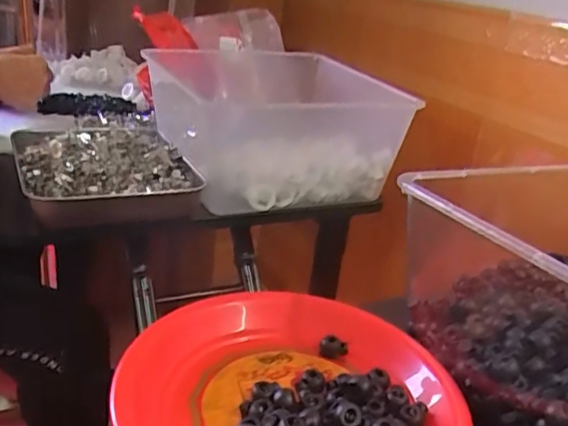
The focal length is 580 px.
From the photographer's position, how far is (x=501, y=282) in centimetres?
49.8

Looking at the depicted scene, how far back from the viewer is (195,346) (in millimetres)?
444

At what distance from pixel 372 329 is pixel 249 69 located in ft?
2.208

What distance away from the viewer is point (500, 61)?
1.089 metres

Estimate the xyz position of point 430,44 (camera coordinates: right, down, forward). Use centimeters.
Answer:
(29.9, -34.4, 119.1)

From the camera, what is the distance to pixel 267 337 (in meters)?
0.470

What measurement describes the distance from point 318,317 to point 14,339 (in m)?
0.551

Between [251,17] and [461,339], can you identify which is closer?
[461,339]

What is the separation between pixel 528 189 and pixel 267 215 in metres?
0.321

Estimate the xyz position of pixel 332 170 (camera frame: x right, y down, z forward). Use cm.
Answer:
(6.4, -5.5, 76.4)

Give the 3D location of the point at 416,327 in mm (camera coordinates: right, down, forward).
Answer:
(107, 93, 473)

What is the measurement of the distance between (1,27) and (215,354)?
3.338 ft

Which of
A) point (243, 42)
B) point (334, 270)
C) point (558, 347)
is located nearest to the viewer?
point (558, 347)

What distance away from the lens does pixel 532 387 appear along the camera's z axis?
1.236 ft

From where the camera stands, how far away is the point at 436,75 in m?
1.177

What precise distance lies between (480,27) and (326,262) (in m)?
0.563

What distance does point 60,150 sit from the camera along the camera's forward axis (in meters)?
0.645

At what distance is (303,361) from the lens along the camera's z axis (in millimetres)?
449

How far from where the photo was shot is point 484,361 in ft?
1.327

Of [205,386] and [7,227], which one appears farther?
[7,227]

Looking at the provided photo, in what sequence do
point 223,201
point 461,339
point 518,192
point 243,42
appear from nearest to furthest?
point 461,339 < point 518,192 < point 223,201 < point 243,42

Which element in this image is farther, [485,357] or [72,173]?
[72,173]

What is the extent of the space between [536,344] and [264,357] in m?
0.194
